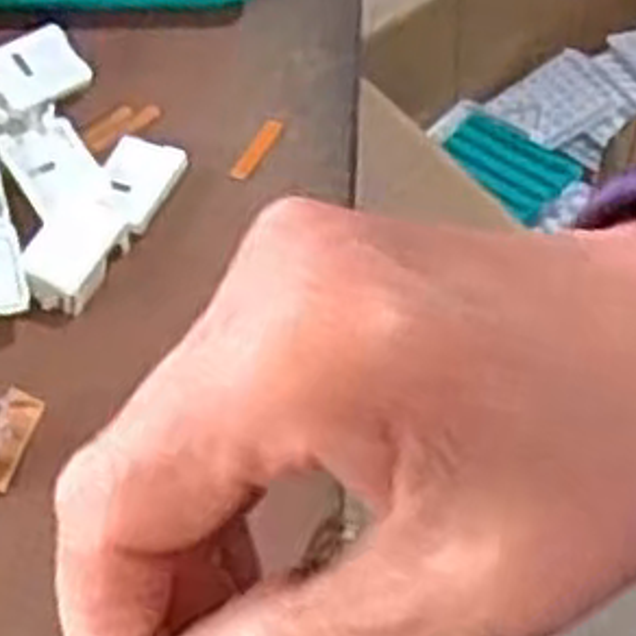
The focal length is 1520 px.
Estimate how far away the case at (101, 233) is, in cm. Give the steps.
Endpoints: (166, 144), (37, 306)
Actual size ~ 5.3 cm
Apparent size = sqrt((166 - 37)**2 + (306 - 144)**2) = 207 px
Depth = focal length * actual size / apparent size = 1520 * 5.3 / 207 = 38.9 cm
